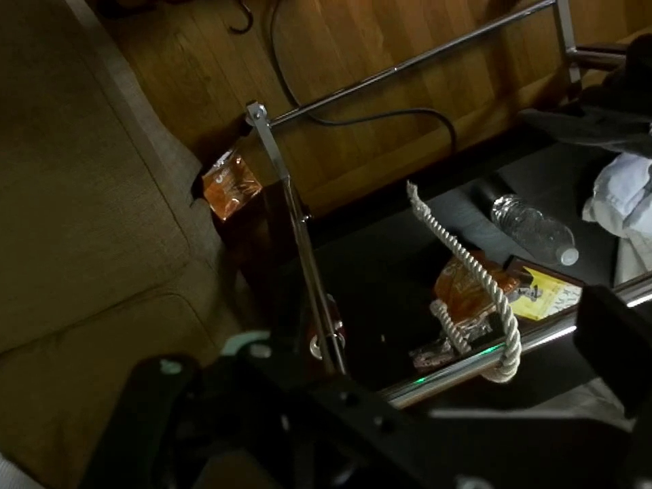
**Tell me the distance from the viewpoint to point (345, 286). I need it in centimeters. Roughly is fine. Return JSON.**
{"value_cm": 86}

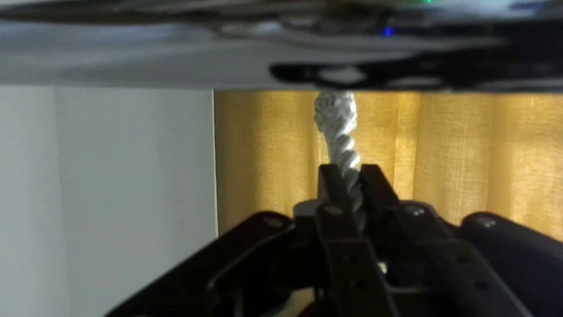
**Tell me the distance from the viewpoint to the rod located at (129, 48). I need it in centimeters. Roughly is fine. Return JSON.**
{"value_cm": 10}

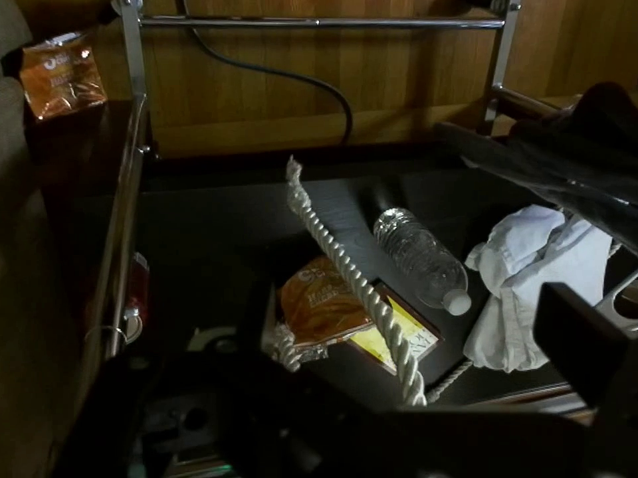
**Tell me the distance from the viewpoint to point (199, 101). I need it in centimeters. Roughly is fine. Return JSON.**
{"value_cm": 96}

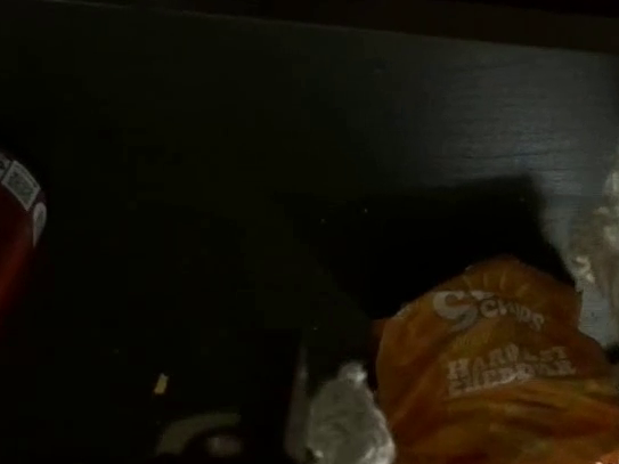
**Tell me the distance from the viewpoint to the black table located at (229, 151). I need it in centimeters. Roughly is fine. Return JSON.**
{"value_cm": 40}

